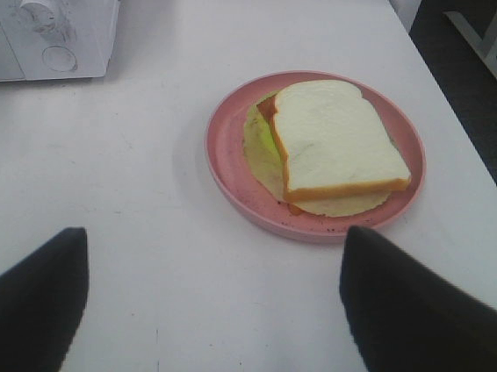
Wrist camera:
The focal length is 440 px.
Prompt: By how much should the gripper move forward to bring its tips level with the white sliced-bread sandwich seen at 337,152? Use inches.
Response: About 10.5 in

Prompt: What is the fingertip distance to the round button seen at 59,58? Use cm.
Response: About 43.1 cm

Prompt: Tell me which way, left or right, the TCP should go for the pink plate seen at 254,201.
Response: Right

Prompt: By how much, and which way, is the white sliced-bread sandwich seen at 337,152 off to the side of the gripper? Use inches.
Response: Right: 4.6 in

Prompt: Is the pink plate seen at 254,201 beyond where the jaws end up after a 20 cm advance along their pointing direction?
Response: Yes

